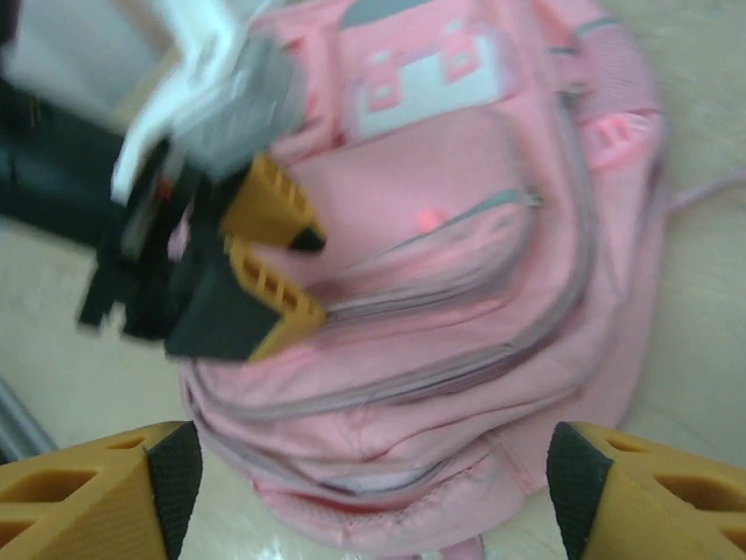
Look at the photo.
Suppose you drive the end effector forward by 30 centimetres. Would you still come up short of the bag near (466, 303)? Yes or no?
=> no
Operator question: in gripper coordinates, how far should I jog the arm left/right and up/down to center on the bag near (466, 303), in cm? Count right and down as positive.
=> 4.7, 4.5
